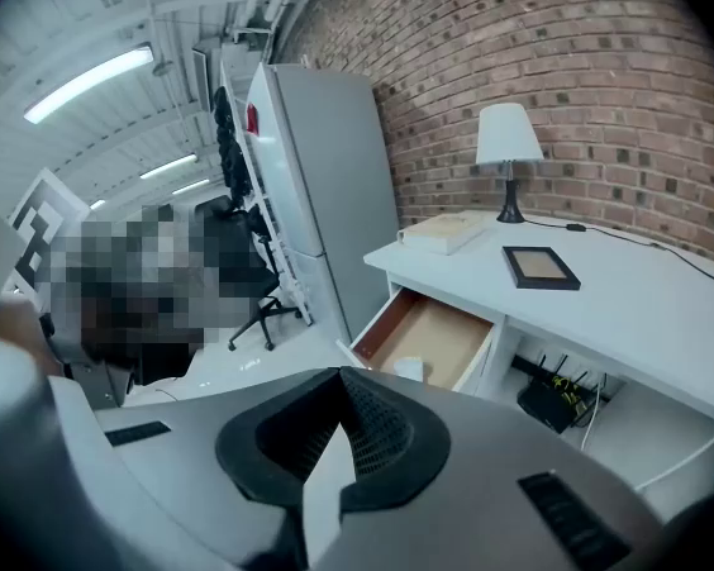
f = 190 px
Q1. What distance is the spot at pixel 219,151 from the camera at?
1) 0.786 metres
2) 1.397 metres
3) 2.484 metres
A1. 2) 1.397 metres

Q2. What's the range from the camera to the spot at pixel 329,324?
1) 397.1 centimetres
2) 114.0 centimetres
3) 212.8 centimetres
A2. 2) 114.0 centimetres

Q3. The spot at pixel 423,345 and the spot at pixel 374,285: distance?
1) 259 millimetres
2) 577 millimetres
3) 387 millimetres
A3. 2) 577 millimetres

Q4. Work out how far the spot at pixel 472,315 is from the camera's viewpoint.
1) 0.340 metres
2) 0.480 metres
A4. 2) 0.480 metres

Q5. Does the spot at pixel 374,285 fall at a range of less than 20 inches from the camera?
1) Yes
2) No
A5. 2) No

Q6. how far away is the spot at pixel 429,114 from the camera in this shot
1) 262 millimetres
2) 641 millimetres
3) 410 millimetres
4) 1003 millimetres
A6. 2) 641 millimetres

